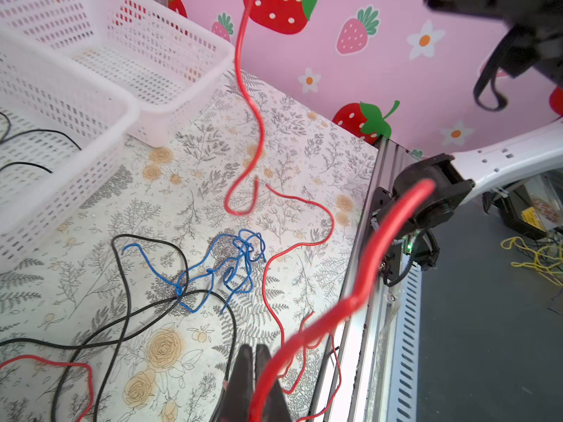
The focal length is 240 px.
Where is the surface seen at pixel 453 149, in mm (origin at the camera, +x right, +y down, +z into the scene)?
(427, -141, 657)

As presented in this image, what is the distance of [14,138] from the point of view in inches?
12.08

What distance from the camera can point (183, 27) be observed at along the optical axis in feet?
1.499

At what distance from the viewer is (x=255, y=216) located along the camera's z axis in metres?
0.398

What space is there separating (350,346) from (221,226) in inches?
9.76

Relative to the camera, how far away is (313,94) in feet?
2.254

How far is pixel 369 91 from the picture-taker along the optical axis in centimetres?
63.7

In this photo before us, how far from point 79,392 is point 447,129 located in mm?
814

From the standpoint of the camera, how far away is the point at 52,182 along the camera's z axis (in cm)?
20.1

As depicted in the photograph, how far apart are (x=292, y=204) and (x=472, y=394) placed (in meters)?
0.370

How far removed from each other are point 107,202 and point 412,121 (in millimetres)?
694

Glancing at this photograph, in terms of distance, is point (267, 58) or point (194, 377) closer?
point (194, 377)

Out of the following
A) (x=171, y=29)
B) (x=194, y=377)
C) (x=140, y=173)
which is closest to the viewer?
(x=194, y=377)

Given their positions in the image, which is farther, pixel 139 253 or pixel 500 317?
pixel 500 317

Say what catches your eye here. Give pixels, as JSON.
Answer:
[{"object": "knotted blue cable", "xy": [234, 256]}, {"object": "red cable", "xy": [365, 263]}]

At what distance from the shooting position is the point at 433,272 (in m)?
0.470

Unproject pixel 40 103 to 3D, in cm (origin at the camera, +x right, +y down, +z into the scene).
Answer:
(-36.1, -15.2, 32.1)

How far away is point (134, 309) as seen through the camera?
10.31 inches
